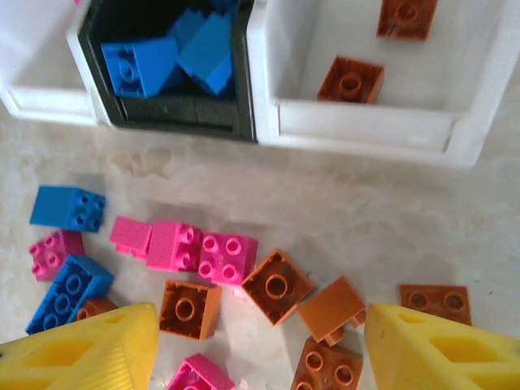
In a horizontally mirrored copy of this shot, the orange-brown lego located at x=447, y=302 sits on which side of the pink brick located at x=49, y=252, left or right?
left
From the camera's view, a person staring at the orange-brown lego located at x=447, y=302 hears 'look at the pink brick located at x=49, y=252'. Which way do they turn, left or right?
left
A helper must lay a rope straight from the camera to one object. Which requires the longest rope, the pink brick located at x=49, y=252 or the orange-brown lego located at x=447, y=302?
the pink brick
